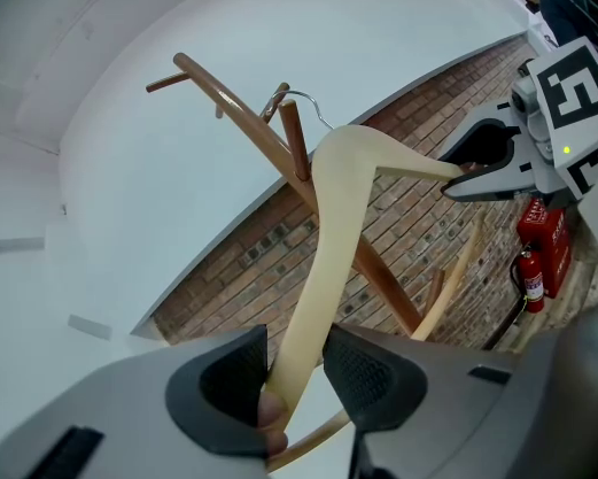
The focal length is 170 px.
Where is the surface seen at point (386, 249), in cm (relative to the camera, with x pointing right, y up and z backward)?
(33.6, -3.9, -63.1)

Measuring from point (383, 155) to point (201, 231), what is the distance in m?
0.568

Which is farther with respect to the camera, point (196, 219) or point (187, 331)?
point (187, 331)

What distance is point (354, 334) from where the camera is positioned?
0.244 feet

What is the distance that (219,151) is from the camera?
50.9cm

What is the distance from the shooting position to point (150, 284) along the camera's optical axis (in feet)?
1.834

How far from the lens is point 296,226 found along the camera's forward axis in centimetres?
64.8

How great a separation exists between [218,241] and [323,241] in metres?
0.585

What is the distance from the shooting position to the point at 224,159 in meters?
0.510

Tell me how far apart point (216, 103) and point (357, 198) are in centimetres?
28.1

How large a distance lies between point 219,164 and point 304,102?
1.138 feet

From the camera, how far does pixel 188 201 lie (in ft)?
1.725

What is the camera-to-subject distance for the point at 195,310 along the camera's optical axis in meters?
0.698

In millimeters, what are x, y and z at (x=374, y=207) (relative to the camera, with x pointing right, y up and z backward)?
(287, 122, -626)

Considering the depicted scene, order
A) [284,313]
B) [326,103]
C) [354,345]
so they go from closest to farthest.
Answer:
[354,345]
[326,103]
[284,313]

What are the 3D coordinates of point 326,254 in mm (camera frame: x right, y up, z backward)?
(15, -8, -90)

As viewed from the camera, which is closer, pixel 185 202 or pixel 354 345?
pixel 354 345

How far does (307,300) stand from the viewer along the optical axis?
0.082 meters

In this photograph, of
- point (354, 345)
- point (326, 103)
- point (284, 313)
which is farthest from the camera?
point (284, 313)

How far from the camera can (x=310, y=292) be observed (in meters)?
0.083

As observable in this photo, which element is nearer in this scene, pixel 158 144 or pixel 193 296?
pixel 158 144

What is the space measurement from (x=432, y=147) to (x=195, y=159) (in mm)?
937

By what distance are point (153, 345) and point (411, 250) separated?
4.299ft
